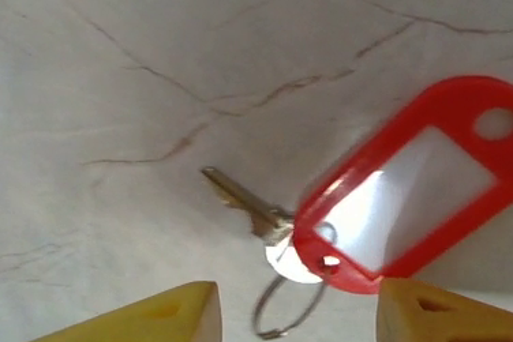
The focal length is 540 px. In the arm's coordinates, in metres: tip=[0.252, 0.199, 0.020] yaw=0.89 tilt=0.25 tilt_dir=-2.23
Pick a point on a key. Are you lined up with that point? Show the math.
Key: pixel (272, 221)
Going straight down, the gripper lands at: (308, 274)
Offset right in the picture ≈ -0.007 m
Offset up in the picture ≈ 0.010 m
Picture right, in the arm's axes = (cos(yaw), sin(yaw)) = (cos(0.89), sin(0.89)) = (0.629, 0.777)
Picture up, in the arm's axes = (-sin(yaw), cos(yaw)) = (-0.777, 0.629)
Move = offset right × picture right + offset up × picture up = -0.007 × (0.629, 0.777) + 0.010 × (-0.777, 0.629) = (-0.012, 0.001) m
Goal = tip + move = (0.252, 0.199) + (-0.012, 0.001) = (0.240, 0.200) m
Length of the move = √((-0.012)² + 0.001²) = 0.012 m
Lined up (within 0.02 m)? 0.012 < 0.02, so yes
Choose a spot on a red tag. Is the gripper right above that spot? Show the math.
Red tag: pixel (433, 175)
Going straight down, the gripper lands at: (308, 274)
Offset right in the picture ≈ 0.020 m
Offset up in the picture ≈ 0.024 m
Picture right, in the arm's axes = (cos(yaw), sin(yaw)) = (cos(0.89), sin(0.89)) = (0.629, 0.777)
Picture up, in the arm's axes = (-sin(yaw), cos(yaw)) = (-0.777, 0.629)
Move = offset right × picture right + offset up × picture up = 0.020 × (0.629, 0.777) + 0.024 × (-0.777, 0.629) = (-0.006, 0.031) m
Goal = tip + move = (0.252, 0.199) + (-0.006, 0.031) = (0.246, 0.230) m
Length of the move = √((-0.006)² + 0.031²) = 0.032 m
Lined up (within 0.02 m)? 0.032 ≥ 0.02, so no
